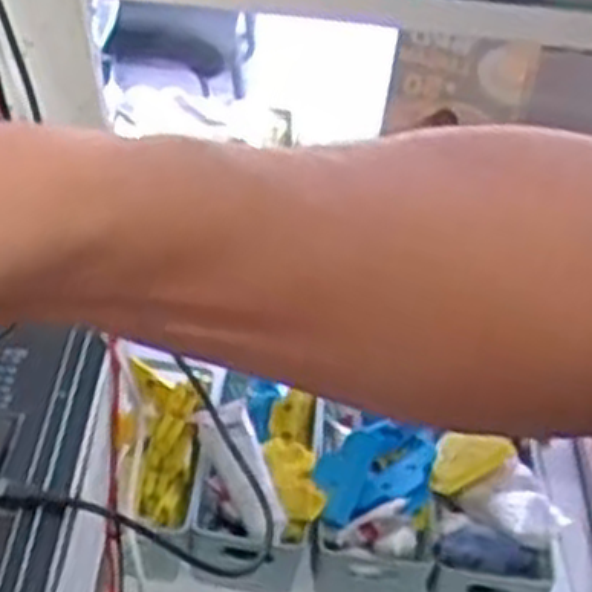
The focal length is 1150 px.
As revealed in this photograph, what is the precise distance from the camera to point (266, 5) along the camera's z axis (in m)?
0.76

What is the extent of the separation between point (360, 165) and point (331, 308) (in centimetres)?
3.8

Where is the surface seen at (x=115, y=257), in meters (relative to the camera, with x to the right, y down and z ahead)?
(-0.040, -0.009, 0.256)

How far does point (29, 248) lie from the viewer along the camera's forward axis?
0.24 meters

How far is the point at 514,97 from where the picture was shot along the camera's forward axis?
119.1 cm

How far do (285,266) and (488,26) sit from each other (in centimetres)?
55.5

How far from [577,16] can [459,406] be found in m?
0.50

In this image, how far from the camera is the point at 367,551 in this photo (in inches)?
40.74

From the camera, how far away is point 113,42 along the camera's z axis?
1.58 metres

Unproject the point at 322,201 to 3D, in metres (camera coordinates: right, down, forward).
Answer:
(0.006, -0.024, 0.291)

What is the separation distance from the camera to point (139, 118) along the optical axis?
108.2 cm

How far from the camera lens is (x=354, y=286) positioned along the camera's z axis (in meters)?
0.30

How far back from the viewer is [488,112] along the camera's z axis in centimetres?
120.8

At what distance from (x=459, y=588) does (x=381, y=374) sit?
30.11 inches

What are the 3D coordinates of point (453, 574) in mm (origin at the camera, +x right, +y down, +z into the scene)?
(135, 240, 1039)

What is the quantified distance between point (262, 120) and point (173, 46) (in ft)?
1.35

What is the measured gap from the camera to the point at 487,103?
119.4cm

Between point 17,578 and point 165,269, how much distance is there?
8.62 inches
